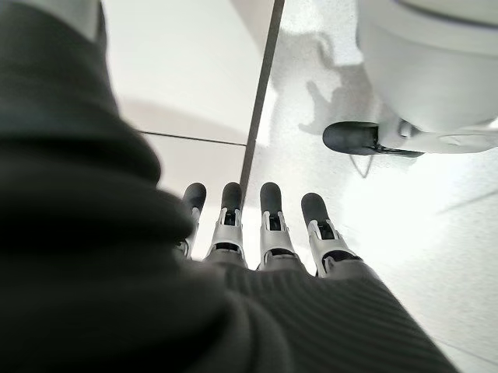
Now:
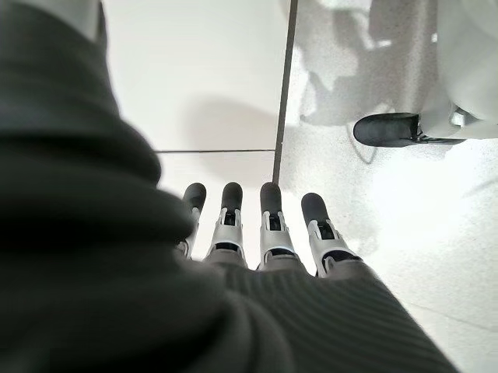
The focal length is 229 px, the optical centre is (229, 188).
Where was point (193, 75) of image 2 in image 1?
[159, 60]
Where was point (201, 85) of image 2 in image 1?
[167, 71]
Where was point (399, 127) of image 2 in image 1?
[363, 136]
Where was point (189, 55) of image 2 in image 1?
[156, 39]
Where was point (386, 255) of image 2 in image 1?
hidden
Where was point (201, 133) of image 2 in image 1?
[165, 119]
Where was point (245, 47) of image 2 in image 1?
[219, 40]
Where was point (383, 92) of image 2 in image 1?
[352, 100]
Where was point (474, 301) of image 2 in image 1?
[417, 307]
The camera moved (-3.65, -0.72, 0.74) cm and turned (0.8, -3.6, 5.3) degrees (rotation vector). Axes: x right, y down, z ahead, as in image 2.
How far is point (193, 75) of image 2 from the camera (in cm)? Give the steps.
In image 1: (159, 60)
Lens distortion: small
Without the rotation = (159, 60) rotated by (-0.8, 3.6, -5.3) degrees = (164, 73)
Disparity in x = 164 − 193 = -29 px
Pixels from centre = 164 − 229 = -65 px
Depth = (focal length × move right − pixels from centre × move ahead) / disparity = (229 × (-3.65) − (-65) × 0.74) / (-29) = (-835.85 − (-48.1)) / (-29) = -787.75 / (-29) = 27.2 cm
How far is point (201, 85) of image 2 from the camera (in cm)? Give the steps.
In image 1: (167, 71)
Lens distortion: small
Without the rotation = (167, 71) rotated by (-0.8, 3.6, -5.3) degrees = (172, 82)
Disparity in x = 172 − 201 = -29 px
Pixels from centre = 172 − 229 = -57 px
Depth = (focal length × move right − pixels from centre × move ahead) / disparity = (229 × (-3.65) − (-57) × 0.74) / (-29) = (-835.85 − (-42.18)) / (-29) = -793.67 / (-29) = 27.4 cm
